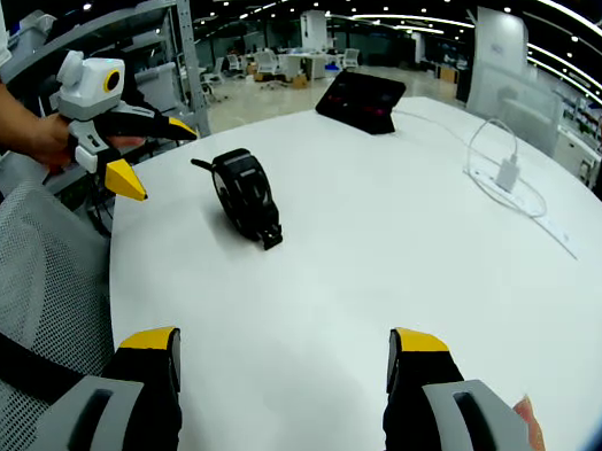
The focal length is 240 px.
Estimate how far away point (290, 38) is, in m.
4.713
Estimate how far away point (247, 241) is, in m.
0.267
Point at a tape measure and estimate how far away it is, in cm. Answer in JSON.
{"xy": [245, 193], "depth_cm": 24.3}
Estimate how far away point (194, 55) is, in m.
0.750
